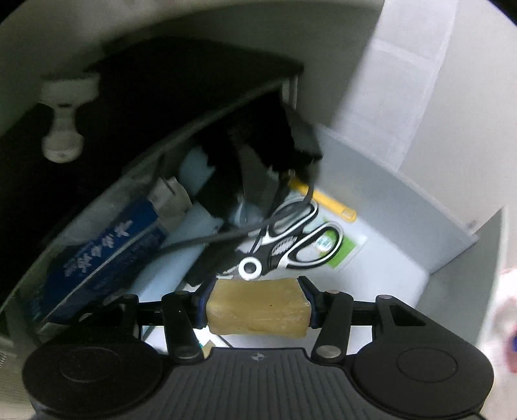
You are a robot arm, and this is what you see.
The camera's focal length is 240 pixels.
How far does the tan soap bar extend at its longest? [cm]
4.6 centimeters
